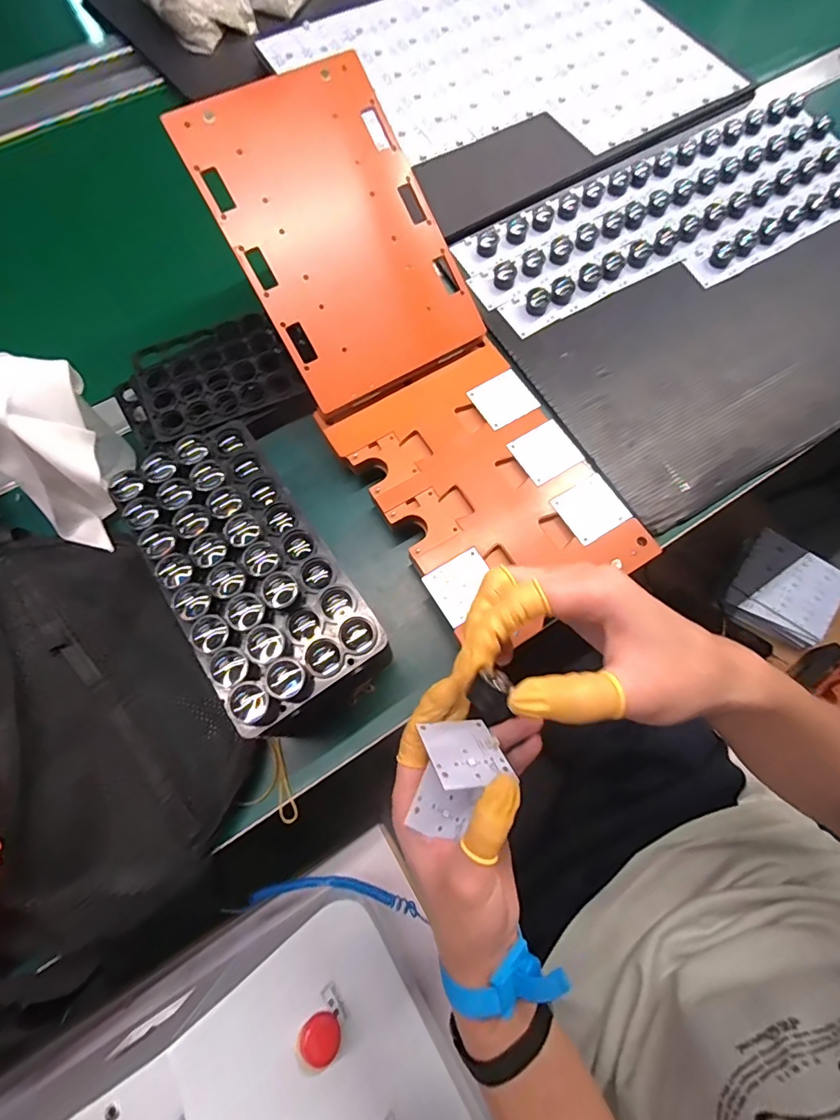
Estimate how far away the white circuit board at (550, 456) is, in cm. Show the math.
Opposite edges: (522, 468), (570, 438)
Actual span ≈ 4.6 cm
Span in pixels = sqrt((570 - 522)^2 + (468 - 438)^2) = 57 px
Focal length ≈ 490 px
Depth = focal length * actual span / span in pixels = 490 * 4.6 / 57 = 39.5 cm
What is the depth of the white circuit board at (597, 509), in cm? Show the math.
Opposite edges: (567, 526), (615, 493)
Actual span ≈ 4.6 cm
Span in pixels = sqrt((615 - 567)^2 + (526 - 493)^2) = 58 px
Depth = focal length * actual span / span in pixels = 490 * 4.6 / 58 = 38.9 cm
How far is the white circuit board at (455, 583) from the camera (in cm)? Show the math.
Opposite edges: (434, 600), (488, 565)
Actual span ≈ 4.8 cm
Span in pixels = sqrt((488 - 434)^2 + (600 - 565)^2) = 64 px
Depth = focal length * actual span / span in pixels = 490 * 4.8 / 64 = 36.8 cm
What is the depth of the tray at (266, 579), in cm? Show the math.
Opposite edges: (152, 451), (319, 699)
Actual span ≈ 18.8 cm
Span in pixels = sqrt((319 - 152)^2 + (699 - 451)^2) = 299 px
Depth = focal length * actual span / span in pixels = 490 * 18.8 / 299 = 30.8 cm
